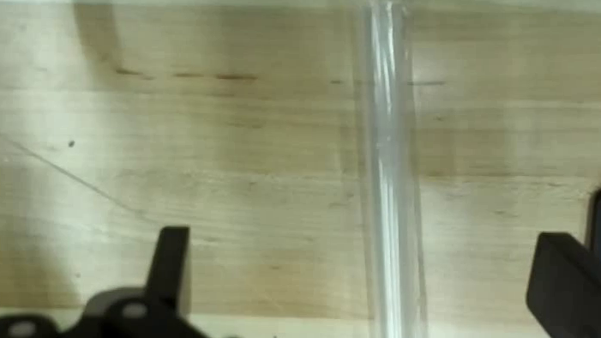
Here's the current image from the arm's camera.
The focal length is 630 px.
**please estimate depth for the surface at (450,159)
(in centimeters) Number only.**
20.9

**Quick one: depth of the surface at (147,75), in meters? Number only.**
0.197

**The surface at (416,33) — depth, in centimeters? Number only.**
19.8

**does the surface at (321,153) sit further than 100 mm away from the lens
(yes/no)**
Yes.

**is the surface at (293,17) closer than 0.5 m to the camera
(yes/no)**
Yes.

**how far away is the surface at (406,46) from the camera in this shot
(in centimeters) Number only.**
19.9

